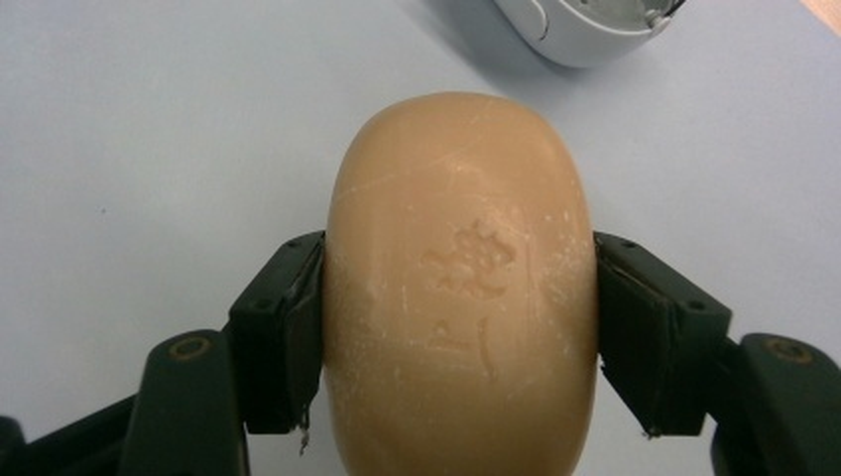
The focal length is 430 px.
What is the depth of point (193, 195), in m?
0.19
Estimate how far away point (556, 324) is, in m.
0.08
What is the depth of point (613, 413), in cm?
19.1
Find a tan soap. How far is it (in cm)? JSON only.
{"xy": [459, 262], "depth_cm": 7.6}
